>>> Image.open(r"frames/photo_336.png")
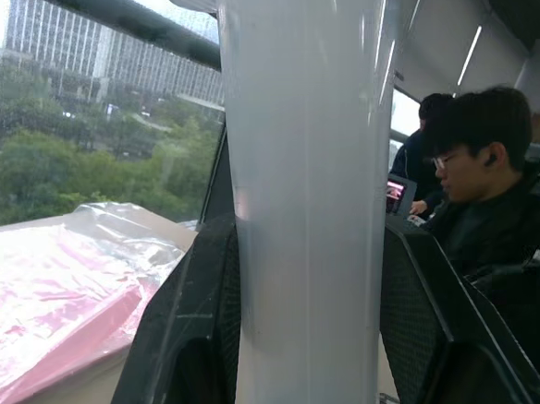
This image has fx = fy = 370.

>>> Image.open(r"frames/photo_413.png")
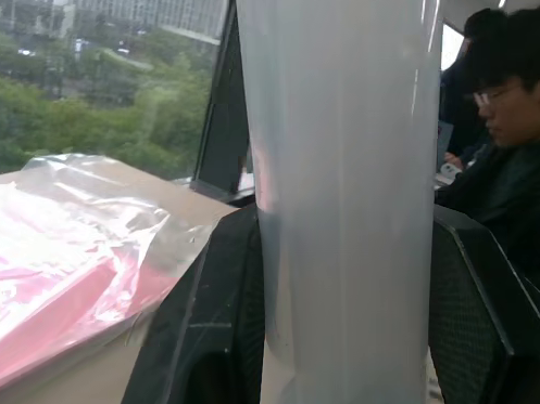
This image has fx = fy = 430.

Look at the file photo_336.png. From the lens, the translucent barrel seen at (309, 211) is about 7.3 centimetres away.
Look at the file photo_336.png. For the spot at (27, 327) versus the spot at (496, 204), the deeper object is the spot at (496, 204).
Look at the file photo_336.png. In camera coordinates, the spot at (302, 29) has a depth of 6.5 centimetres.
